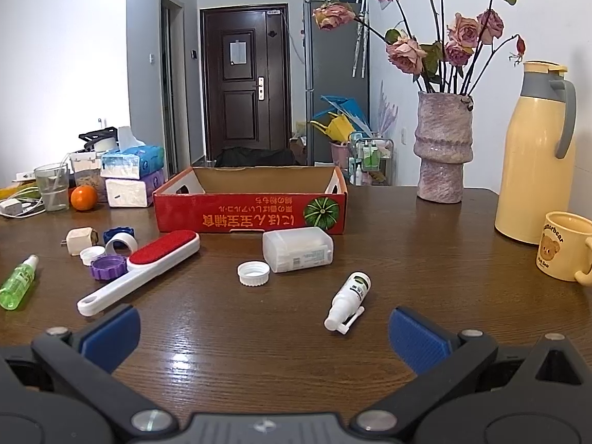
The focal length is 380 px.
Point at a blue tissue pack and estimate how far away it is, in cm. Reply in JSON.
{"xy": [140, 161], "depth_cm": 80.0}
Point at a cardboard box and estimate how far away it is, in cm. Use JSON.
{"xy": [203, 198], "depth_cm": 64.5}
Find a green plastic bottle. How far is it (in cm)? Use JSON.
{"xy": [20, 279], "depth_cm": 44.7}
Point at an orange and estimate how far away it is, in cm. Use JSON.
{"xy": [83, 198], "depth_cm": 80.5}
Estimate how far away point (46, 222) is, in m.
0.755
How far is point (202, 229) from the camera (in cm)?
66.8
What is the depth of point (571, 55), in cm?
55.3
